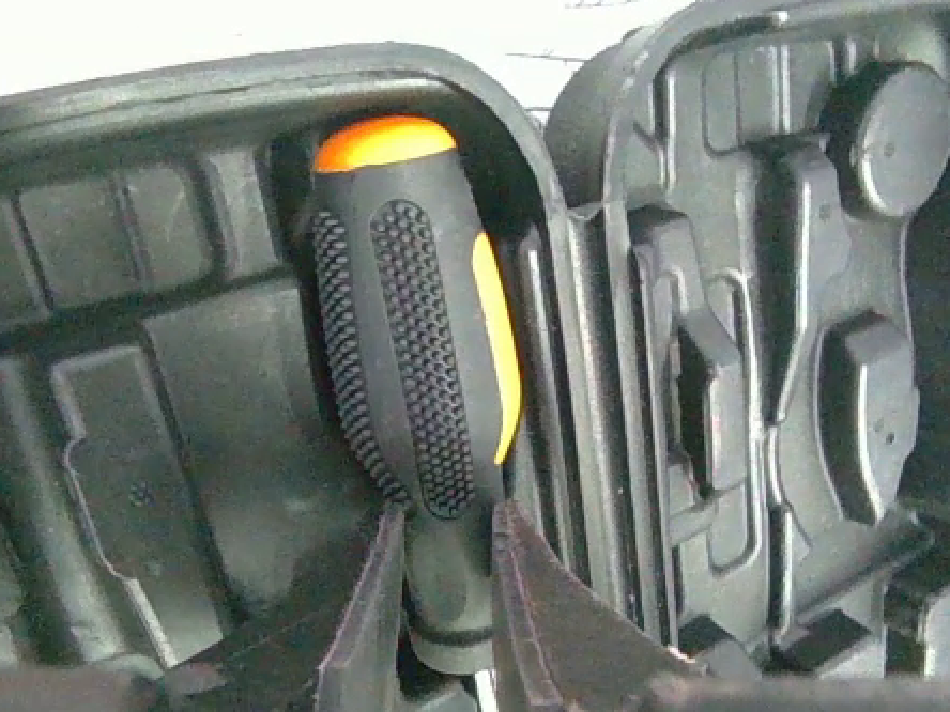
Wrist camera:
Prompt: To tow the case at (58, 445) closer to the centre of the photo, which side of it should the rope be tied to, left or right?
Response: right

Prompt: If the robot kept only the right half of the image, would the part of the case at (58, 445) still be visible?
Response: no

